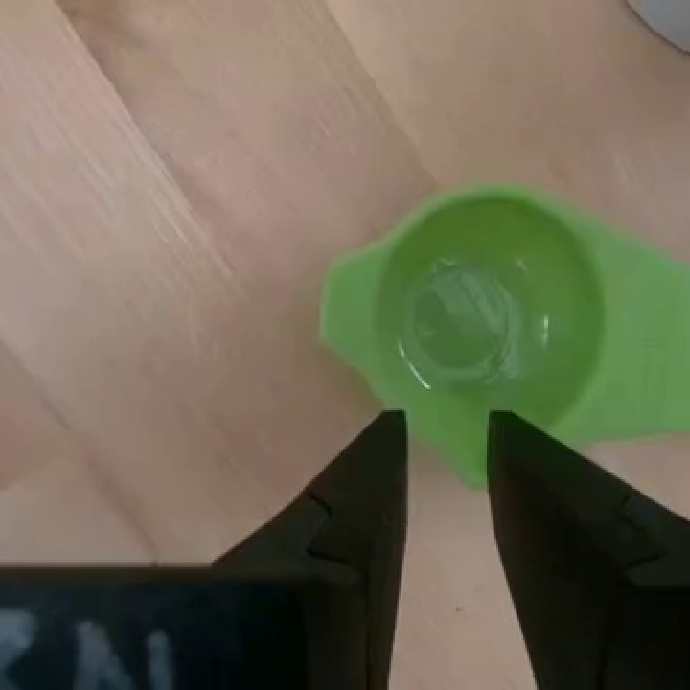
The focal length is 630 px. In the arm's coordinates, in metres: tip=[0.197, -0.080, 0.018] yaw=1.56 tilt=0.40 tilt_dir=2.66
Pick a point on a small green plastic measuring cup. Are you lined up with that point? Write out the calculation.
Small green plastic measuring cup: at (551, 345)
Spot straight below the gripper: (439, 438)
Offset right in the image ≈ 0.025 m
Offset up in the image ≈ 0.018 m
Image right, in the arm's axes = (cos(yaw), sin(yaw)) = (cos(1.56), sin(1.56)) = (0.011, 1.000)
Image up, in the arm's axes = (-sin(yaw), cos(yaw)) = (-1.000, 0.011)
Move = offset right * image right + offset up * image up = 0.025 * (0.011, 1.000) + 0.018 * (-1.000, 0.011) = (-0.018, 0.025) m
New position = tip + move = (0.197, -0.080) + (-0.018, 0.025) = (0.179, -0.055) m
Distance to move = sqrt((-0.018)^2 + 0.025^2) = 0.031 m
Lined up (within 0.02 m)? 0.031 >= 0.02, so no
